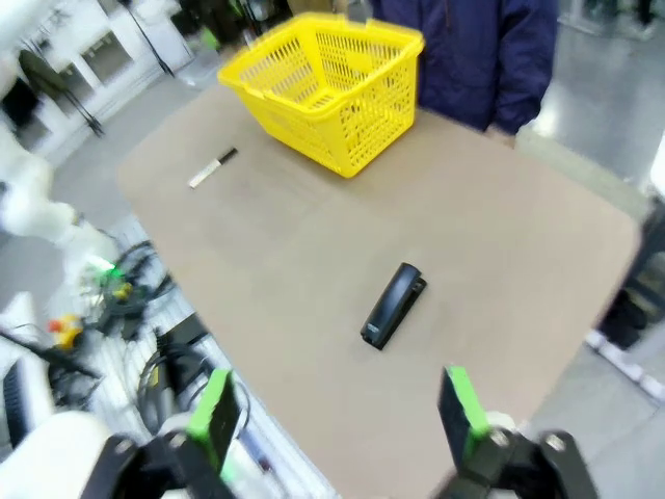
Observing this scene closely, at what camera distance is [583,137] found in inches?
66.42

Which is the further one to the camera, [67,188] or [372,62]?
[67,188]

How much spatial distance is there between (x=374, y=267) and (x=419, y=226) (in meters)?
0.10

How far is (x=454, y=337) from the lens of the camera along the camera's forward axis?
1.584 ft

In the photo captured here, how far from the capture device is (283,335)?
1.831 ft

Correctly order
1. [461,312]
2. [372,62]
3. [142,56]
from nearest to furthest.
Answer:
1. [461,312]
2. [372,62]
3. [142,56]

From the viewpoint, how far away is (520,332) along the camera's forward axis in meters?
0.46

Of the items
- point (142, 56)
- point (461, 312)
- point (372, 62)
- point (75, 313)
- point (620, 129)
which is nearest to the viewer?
point (461, 312)

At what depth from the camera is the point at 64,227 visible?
842 millimetres

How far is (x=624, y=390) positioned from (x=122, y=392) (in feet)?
5.31

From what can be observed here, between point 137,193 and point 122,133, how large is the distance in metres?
3.13

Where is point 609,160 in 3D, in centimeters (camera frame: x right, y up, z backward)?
(146.6, 52.0, -156.7)

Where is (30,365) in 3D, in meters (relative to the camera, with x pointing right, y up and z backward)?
(-0.889, -0.313, -0.820)

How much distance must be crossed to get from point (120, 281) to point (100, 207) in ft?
7.49

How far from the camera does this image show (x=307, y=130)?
600 mm

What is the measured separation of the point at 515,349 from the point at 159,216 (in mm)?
761

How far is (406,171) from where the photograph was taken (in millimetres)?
655

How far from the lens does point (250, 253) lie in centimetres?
66.0

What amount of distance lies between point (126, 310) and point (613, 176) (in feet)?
7.01

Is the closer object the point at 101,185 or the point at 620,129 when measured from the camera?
the point at 620,129

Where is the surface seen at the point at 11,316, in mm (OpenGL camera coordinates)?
(-1108, -199, -949)

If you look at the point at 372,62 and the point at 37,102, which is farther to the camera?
the point at 37,102

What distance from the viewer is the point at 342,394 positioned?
0.49m
